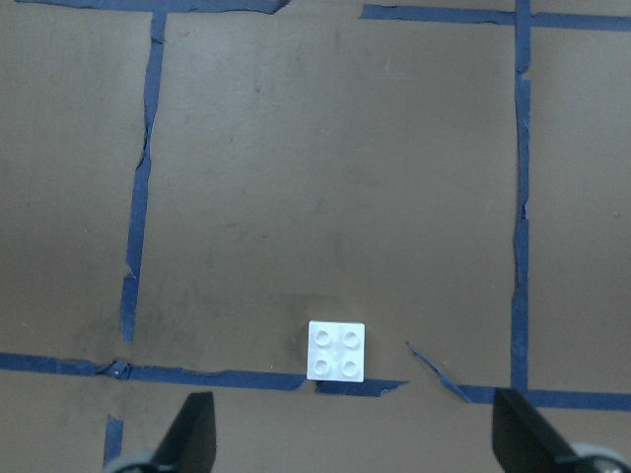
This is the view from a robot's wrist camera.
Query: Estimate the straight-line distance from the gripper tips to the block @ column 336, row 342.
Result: 9.7 centimetres
